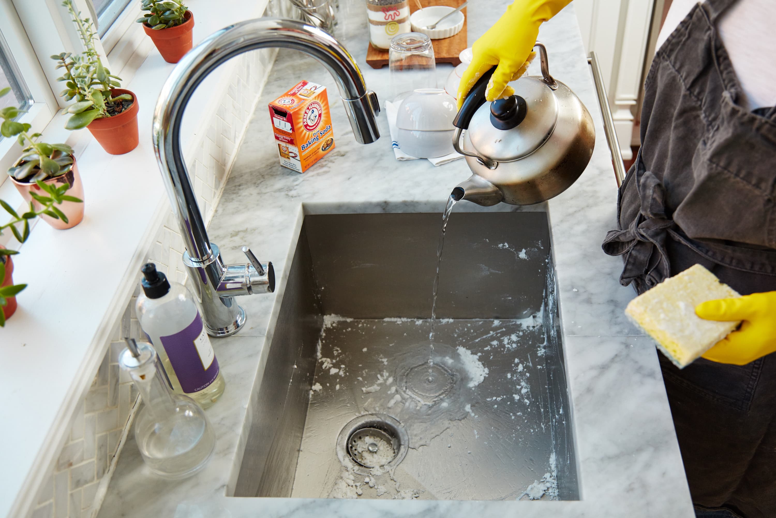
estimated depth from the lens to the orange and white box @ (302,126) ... 51.4 inches
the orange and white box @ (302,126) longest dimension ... 5.6 inches
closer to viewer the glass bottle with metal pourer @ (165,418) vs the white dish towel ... the glass bottle with metal pourer
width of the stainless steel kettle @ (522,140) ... 8.0 inches
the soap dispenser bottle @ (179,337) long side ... 6.9 inches
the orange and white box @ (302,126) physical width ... 3.6 inches
